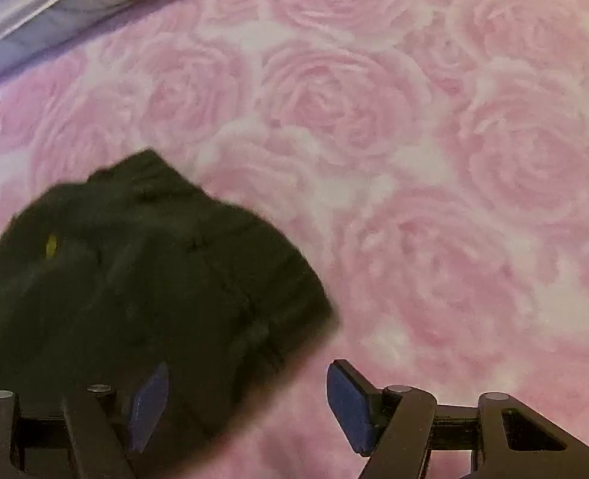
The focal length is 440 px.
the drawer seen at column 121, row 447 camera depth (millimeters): No drawer in view
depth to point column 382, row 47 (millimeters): 338
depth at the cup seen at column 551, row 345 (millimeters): Not in this picture
